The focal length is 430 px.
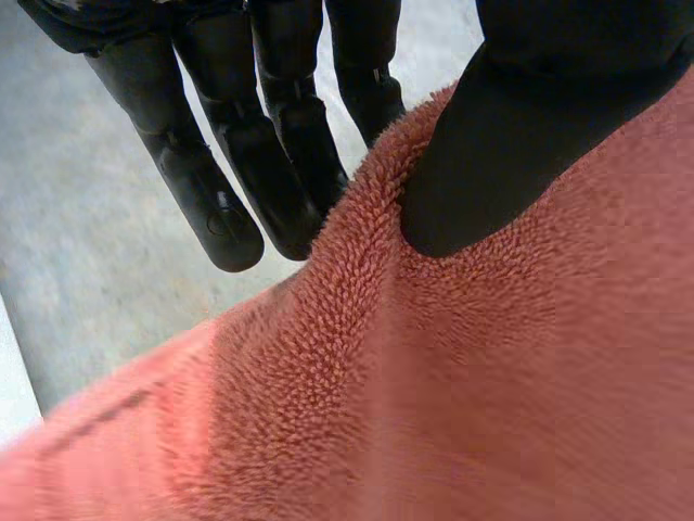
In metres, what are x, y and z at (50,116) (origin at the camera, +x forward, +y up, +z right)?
(0.784, 0.274, -0.554)

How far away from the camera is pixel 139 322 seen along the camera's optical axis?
26.53 inches

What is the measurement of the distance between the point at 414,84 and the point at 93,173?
0.615 m

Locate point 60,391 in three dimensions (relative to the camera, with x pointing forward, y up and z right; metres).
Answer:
(0.637, -0.192, -0.435)

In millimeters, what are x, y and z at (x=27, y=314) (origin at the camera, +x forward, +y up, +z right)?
(687, -82, -522)

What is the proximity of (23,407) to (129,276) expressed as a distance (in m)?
0.234

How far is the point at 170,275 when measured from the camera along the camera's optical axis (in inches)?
27.29

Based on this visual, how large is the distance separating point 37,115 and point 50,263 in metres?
0.295

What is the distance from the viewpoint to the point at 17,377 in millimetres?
634

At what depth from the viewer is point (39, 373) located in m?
0.649

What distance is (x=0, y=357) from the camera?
639mm

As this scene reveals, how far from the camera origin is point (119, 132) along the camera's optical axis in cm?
77.1

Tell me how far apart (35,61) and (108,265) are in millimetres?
460

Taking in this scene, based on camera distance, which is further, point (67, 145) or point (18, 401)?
point (67, 145)

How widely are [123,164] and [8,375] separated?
1.247ft

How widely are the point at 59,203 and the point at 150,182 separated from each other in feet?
0.541

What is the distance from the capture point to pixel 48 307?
27.10 inches

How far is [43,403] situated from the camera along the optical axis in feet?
2.066

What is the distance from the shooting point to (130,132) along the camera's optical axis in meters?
0.771
